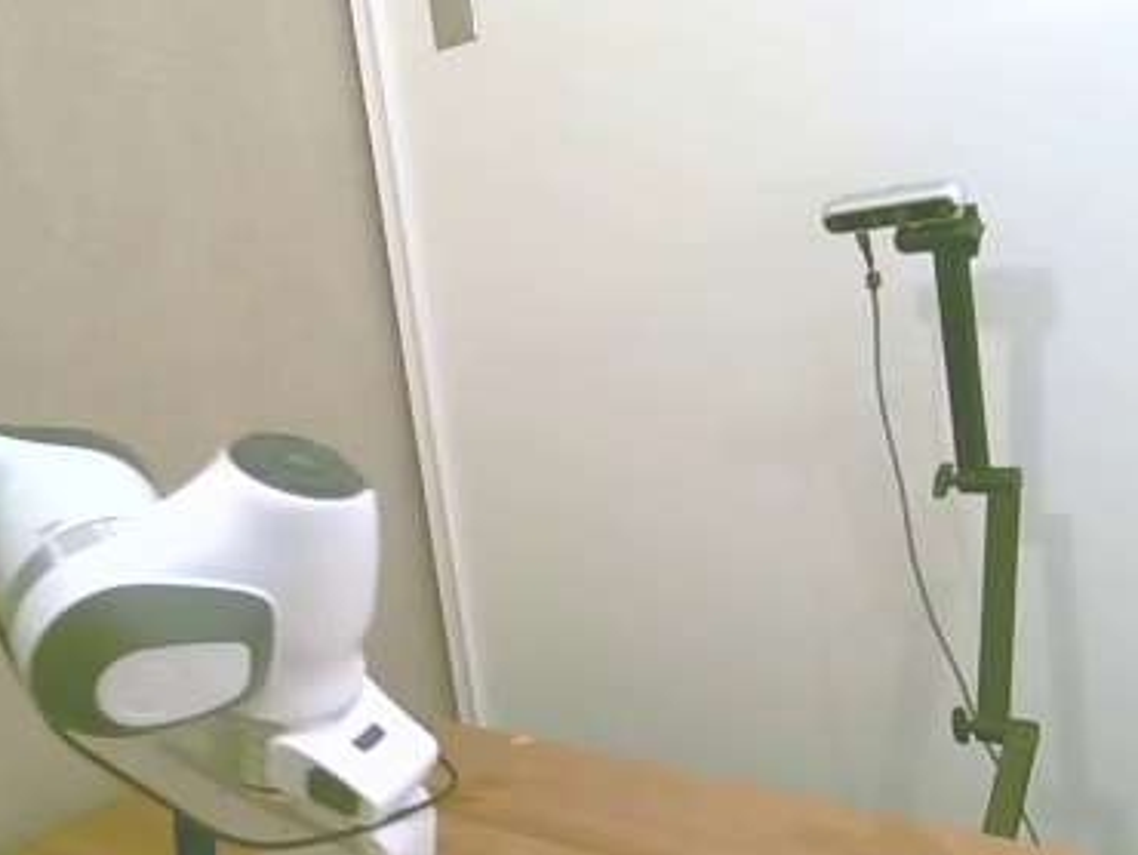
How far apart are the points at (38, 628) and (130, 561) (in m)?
0.048
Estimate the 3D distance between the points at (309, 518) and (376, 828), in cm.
17.6
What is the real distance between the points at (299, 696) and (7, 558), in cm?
15.4
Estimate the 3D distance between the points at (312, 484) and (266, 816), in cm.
21.8
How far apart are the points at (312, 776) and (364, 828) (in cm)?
4.0
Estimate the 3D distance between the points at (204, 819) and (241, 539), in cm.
22.8
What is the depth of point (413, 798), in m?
0.657
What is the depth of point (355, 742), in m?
0.636
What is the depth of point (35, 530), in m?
0.565
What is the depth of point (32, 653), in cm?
52.9
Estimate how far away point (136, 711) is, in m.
0.546
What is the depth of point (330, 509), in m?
0.571
